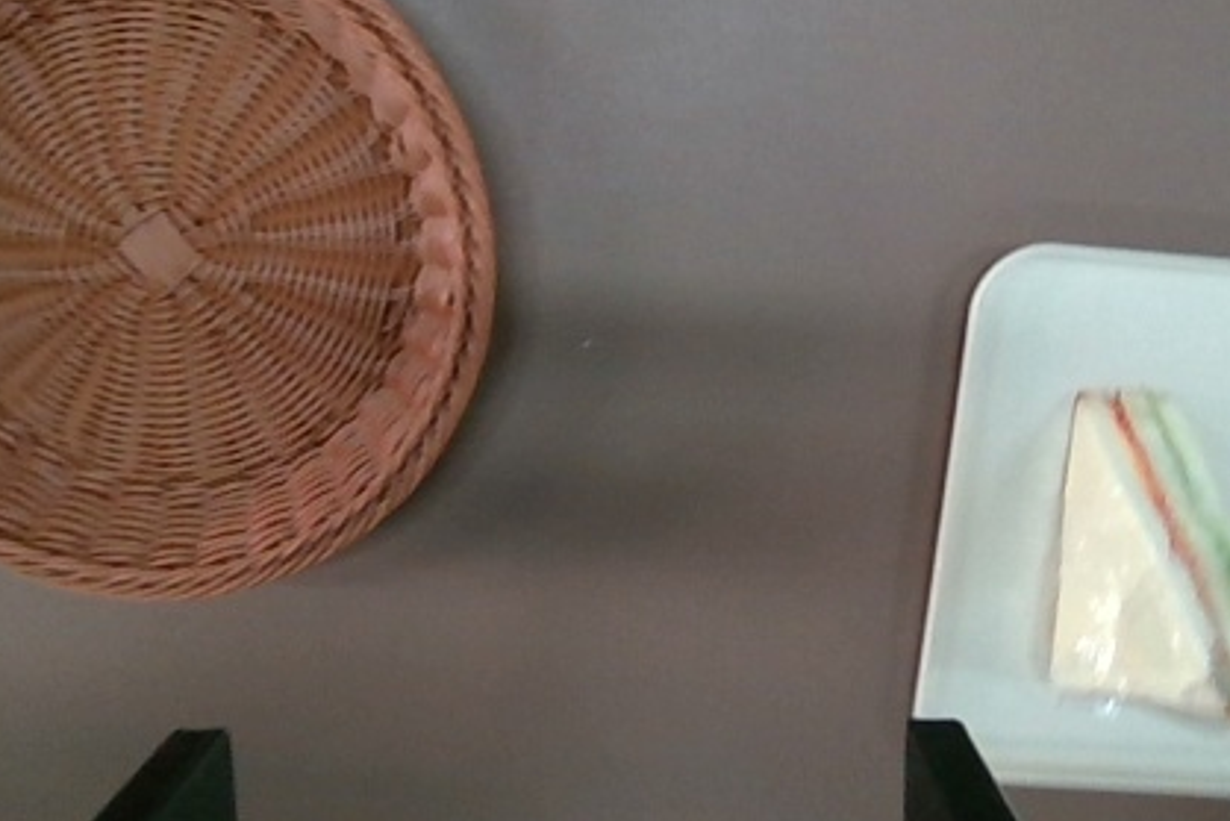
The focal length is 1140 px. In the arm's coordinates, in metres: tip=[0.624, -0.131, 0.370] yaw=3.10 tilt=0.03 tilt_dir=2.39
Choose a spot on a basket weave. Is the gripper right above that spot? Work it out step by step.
Basket weave: pixel (130, 230)
Spot straight below the gripper: (596, 288)
Offset right in the image ≈ -0.204 m
Offset up in the image ≈ 0.031 m
Image right, in the arm's axes = (cos(yaw), sin(yaw)) = (cos(3.10), sin(3.10)) = (-0.999, 0.042)
Image up, in the arm's axes = (-sin(yaw), cos(yaw)) = (-0.042, -0.999)
Move = offset right × image right + offset up × image up = -0.204 × (-0.999, 0.042) + 0.031 × (-0.042, -0.999) = (0.202, -0.040) m
Goal = tip + move = (0.624, -0.131) + (0.202, -0.040) = (0.826, -0.171) m
Length of the move = √(0.202² + (-0.040)²) = 0.206 m
Lined up (within 0.02 m)? 0.206 ≥ 0.02, so no
